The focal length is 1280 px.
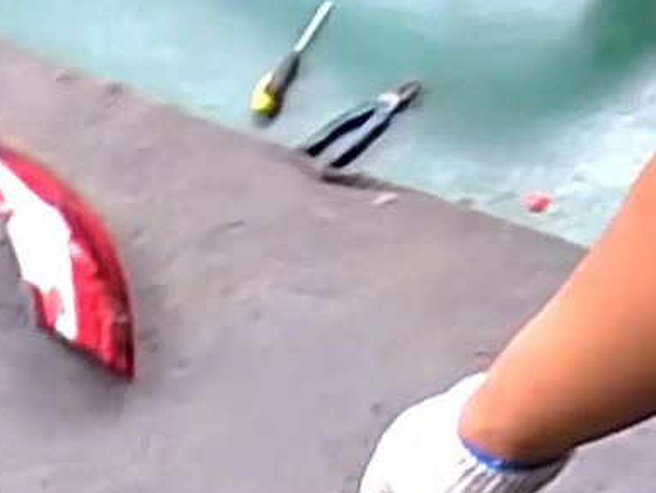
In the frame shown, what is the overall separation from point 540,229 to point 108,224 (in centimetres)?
54.9

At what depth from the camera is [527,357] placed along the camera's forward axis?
0.601 meters

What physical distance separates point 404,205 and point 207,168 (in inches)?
10.23

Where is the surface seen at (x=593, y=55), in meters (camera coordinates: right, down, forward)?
(0.362, -0.260, 1.784)

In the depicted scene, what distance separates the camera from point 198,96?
1.746 metres

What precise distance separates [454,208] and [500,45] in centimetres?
28.2

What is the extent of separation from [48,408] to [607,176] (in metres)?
0.774

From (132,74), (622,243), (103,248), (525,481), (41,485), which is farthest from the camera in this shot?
(132,74)

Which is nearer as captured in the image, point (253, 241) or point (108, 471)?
point (108, 471)

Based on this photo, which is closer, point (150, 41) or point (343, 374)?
point (343, 374)

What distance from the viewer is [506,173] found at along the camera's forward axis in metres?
1.701

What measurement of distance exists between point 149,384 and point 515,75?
0.667 metres

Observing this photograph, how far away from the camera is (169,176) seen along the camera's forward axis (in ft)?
5.409

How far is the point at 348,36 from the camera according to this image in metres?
1.782

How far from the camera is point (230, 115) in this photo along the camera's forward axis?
1706 millimetres

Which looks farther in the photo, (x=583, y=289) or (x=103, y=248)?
(x=103, y=248)

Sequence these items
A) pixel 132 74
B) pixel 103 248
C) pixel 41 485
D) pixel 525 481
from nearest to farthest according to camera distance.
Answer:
pixel 525 481 < pixel 41 485 < pixel 103 248 < pixel 132 74

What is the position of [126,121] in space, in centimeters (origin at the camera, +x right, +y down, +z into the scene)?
(-26.3, -16.3, 167.2)

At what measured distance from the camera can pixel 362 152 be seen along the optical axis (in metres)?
1.677

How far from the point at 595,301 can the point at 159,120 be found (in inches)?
46.10

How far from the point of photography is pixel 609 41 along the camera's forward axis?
5.885 ft

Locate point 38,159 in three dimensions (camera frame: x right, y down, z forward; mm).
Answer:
(-374, -113, 1645)

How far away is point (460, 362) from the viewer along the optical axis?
156.0cm
